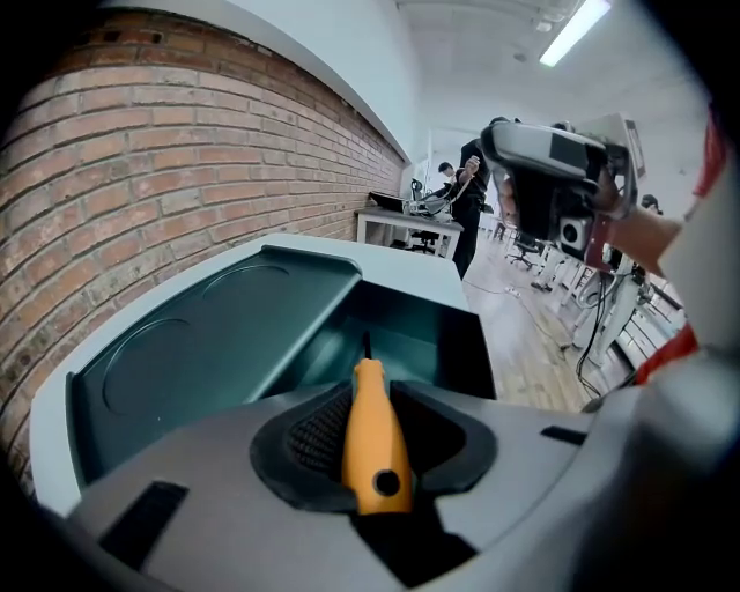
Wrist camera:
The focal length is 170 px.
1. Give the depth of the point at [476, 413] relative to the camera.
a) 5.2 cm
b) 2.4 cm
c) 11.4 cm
a) 5.2 cm
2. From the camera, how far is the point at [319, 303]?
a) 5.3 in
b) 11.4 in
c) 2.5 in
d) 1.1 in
a) 5.3 in
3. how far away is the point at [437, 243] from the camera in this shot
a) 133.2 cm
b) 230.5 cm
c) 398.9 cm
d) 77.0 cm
b) 230.5 cm
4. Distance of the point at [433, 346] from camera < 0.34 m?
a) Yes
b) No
a) Yes
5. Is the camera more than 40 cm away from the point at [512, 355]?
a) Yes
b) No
a) Yes
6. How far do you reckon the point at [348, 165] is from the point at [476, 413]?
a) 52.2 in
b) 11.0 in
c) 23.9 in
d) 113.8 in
a) 52.2 in
